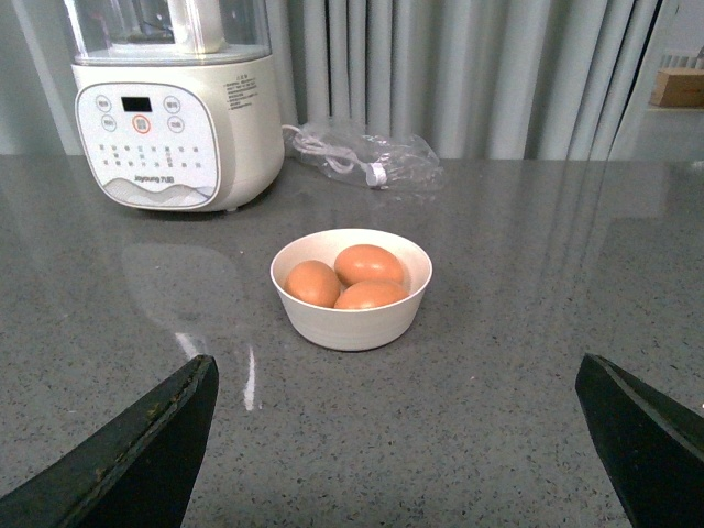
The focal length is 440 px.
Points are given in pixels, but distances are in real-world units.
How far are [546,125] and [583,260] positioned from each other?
365 mm

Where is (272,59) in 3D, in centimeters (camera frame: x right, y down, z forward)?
(-9.8, -25.5, 52.9)

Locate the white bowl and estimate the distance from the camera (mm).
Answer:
(353, 326), 286 mm

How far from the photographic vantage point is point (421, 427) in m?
0.25

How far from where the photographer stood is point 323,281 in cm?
32.0

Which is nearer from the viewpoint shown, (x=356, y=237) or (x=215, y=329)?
(x=215, y=329)

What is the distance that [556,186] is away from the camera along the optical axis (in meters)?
0.61

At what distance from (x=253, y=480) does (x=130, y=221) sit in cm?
39.1

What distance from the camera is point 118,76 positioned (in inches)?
16.65

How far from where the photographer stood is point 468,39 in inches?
24.67

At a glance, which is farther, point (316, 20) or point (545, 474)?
point (316, 20)

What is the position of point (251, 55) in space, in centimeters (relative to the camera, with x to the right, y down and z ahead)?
(-10.8, -22.8, 46.4)

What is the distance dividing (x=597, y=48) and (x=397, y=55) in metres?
0.28

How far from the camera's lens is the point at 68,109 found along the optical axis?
71.8cm

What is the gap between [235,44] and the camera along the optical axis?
47.1 cm

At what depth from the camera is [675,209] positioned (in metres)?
0.53

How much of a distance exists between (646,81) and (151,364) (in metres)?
0.75

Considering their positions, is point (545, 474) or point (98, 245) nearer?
point (545, 474)
